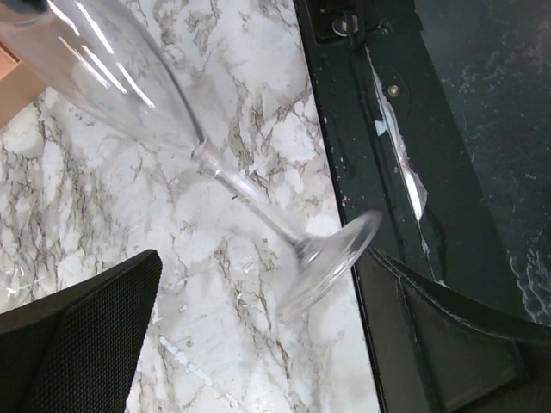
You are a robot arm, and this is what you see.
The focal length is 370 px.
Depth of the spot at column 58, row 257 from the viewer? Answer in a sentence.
From the lens, the spot at column 58, row 257 is about 36.3 centimeters away.
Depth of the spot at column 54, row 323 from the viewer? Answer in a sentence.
From the lens, the spot at column 54, row 323 is about 7.8 centimeters away.
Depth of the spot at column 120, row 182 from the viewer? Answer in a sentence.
From the lens, the spot at column 120, row 182 is about 38.4 centimeters away.
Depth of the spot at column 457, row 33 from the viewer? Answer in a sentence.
From the lens, the spot at column 457, row 33 is about 39.1 centimeters away.
